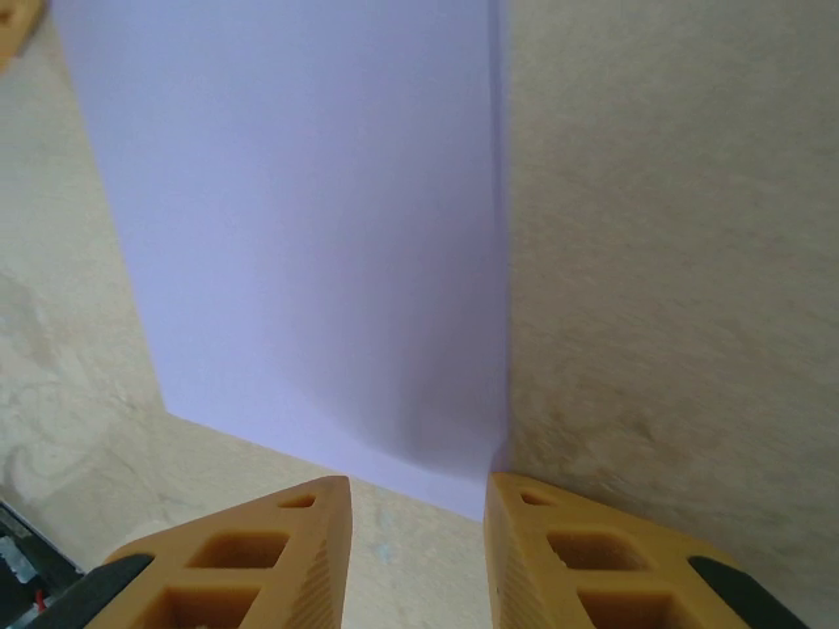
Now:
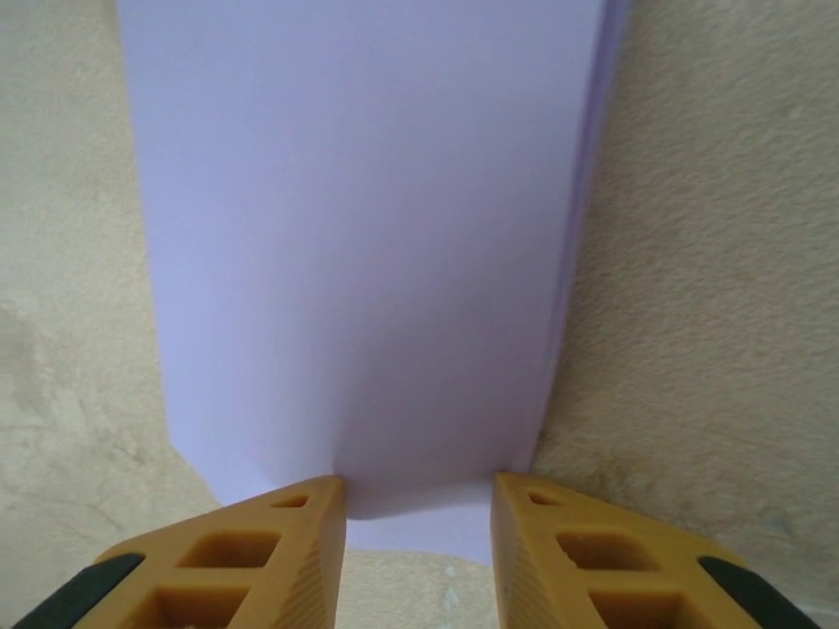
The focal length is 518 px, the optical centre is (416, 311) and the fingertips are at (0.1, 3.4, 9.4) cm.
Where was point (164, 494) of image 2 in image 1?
[155, 436]
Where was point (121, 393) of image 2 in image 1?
[104, 345]
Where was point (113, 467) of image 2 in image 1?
[114, 413]
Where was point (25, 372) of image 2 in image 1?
[35, 333]
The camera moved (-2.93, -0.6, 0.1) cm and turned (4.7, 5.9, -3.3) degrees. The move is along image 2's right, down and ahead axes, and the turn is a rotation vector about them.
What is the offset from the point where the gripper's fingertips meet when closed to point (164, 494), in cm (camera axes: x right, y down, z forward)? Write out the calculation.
In image 1: (155, 436)
Lens distortion: small
Corrected for the turn = (155, 436) rotated by (-4.7, -5.9, 3.3) degrees = (68, 473)
Parallax in x = 68 - 164 = -96 px
Pixels from centre = 68 - 416 = -348 px
Depth = (focal length × move right - pixels from centre × move ahead) / parallax = (518 × (-2.93) - (-348) × 0.1) / (-96) = (-1517.74 - (-34.8)) / (-96) = -1482.94 / (-96) = 15.4 cm
Right of the camera = (x - centre x) × depth / focal length = (164 - 416) × 15.4 / 518 = -7.5 cm
Down from the camera = (y - centre y) × depth / focal length = (494 - 311) × 15.4 / 518 = 5.4 cm
From the fingertips = (right, down, depth) - fingertips = (-7.5, 5.4, 15.4) - (0.1, 3.4, 9.4) = (-7.6, 2.0, 6.0) cm
Between the fingers? no
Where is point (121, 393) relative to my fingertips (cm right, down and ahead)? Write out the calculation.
In image 1: (104, 345)
Lens distortion: small
Corrected for the turn = (104, 345) rotated by (-4.7, -5.9, 3.3) degrees = (20, 371)
Parallax in x = 20 - 121 = -101 px
Pixels from centre = 20 - 416 = -396 px
Depth = (focal length × move right - pixels from centre × move ahead) / parallax = (518 × (-2.93) - (-396) × 0.1) / (-101) = (-1517.74 - (-39.6)) / (-101) = -1478.14 / (-101) = 14.6 cm
Right of the camera = (x - centre x) × depth / focal length = (121 - 416) × 14.6 / 518 = -8.3 cm
Down from the camera = (y - centre y) × depth / focal length = (393 - 311) × 14.6 / 518 = 2.3 cm
From the fingertips = (right, down, depth) - fingertips = (-8.3, 2.3, 14.6) - (0.1, 3.4, 9.4) = (-8.4, -1.1, 5.2) cm
Between the fingers? no
